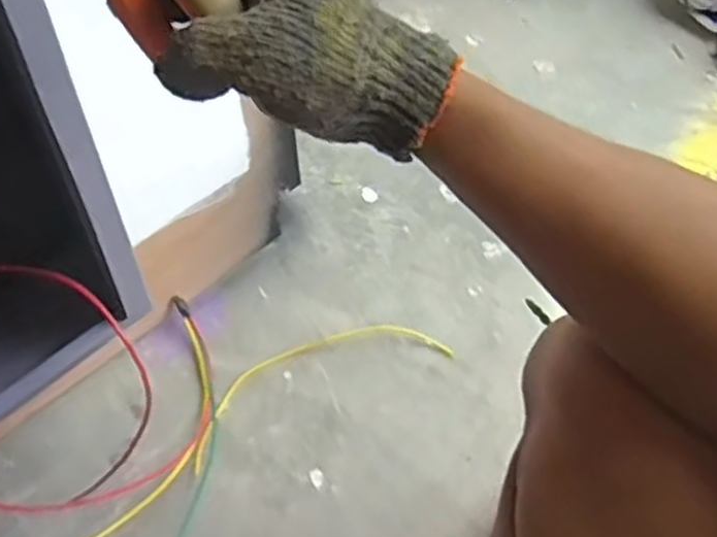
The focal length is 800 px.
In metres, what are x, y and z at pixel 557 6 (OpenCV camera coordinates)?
(0.319, -0.420, 1.247)

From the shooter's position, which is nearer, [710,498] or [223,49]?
[223,49]

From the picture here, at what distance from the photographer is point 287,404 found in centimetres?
80.7

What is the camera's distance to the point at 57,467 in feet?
2.440

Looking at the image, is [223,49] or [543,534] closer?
[223,49]

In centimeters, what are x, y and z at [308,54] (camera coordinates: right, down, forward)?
(-1.9, -8.2, 30.1)

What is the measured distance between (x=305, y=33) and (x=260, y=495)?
54.6cm

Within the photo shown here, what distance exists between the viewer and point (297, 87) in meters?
0.304

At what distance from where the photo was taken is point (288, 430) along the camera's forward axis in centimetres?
79.2

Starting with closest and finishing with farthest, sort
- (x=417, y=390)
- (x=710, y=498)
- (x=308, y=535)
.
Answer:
(x=710, y=498) → (x=308, y=535) → (x=417, y=390)

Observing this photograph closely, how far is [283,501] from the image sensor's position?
755 mm

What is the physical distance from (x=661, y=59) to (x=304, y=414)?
77.3 centimetres

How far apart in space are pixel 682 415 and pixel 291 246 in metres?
0.619

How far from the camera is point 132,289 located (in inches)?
22.82

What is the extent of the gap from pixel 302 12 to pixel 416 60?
2.07 inches

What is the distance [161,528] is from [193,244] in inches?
10.38

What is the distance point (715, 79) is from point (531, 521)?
3.141 ft

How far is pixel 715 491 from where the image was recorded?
1.163ft

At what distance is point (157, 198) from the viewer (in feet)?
2.586

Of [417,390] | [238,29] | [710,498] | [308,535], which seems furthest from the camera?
[417,390]

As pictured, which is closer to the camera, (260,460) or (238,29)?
(238,29)

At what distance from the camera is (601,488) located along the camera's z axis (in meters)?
0.373

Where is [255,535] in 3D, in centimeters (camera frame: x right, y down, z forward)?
(-9.1, 23.3, 73.5)
